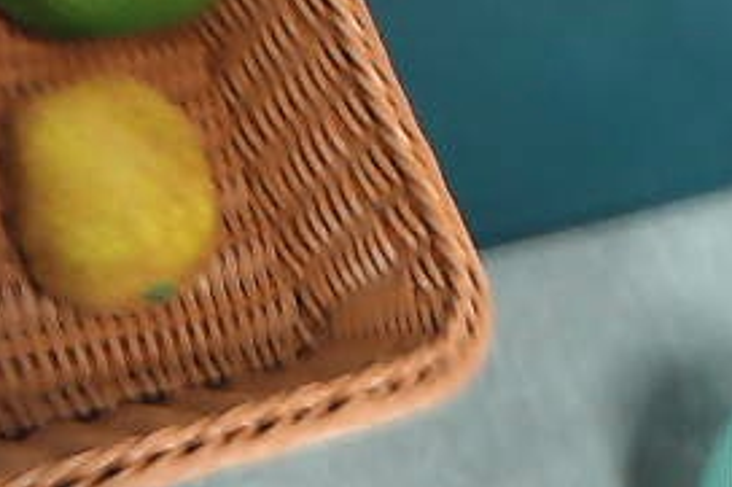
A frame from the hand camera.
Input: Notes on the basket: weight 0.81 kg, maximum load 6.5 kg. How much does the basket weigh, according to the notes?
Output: The basket weighs 0.81 kg.
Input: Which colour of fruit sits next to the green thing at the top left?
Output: the yellow one
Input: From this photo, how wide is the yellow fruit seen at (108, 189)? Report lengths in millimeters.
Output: 55 mm
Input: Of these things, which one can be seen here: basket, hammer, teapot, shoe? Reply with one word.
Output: Basket
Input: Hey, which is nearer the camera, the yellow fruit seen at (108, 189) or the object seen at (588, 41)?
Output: the yellow fruit
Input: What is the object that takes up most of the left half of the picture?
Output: a woven wicker basket
